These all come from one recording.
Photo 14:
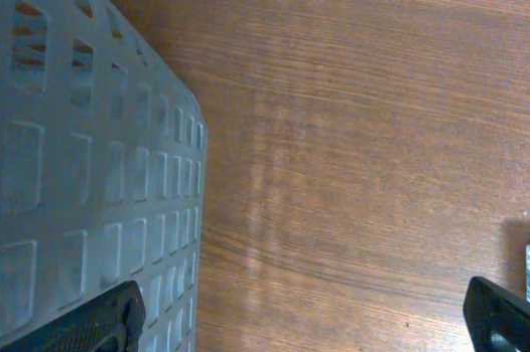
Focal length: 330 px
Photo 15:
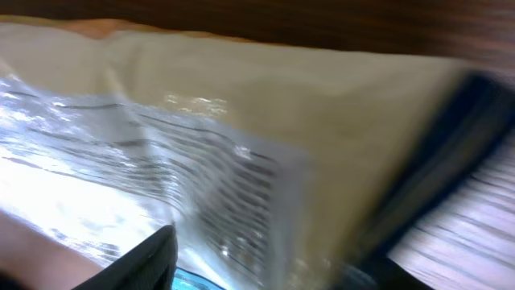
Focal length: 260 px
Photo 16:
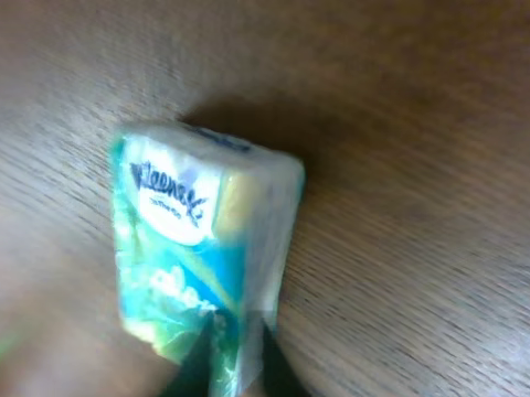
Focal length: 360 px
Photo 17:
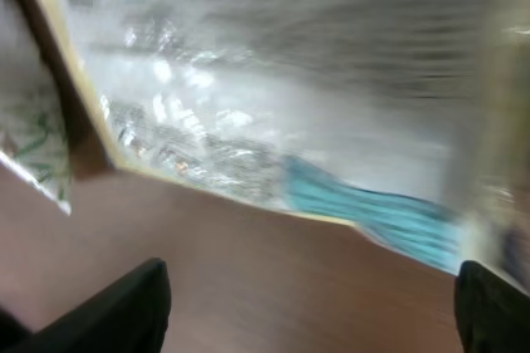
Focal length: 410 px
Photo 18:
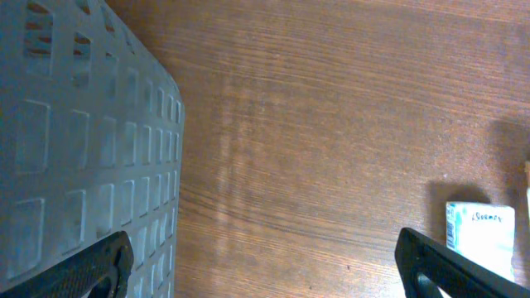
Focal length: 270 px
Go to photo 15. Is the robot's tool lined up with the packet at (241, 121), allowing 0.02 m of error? no
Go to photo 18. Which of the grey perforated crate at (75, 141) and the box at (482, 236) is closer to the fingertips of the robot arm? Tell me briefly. Go with the grey perforated crate.
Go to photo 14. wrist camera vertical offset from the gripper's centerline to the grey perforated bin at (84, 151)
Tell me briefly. Just 0.028 m up.
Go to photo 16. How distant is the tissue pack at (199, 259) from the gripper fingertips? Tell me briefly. 0.027 m, roughly.
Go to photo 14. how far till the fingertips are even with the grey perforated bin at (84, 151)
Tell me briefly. That'd be 0.046 m.
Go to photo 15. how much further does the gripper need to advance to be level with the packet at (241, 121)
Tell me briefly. Approximately 0.006 m.
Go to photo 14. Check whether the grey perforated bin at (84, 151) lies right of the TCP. no
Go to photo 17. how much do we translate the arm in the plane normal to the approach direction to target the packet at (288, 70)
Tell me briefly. You'd go 0.009 m left and 0.026 m up.
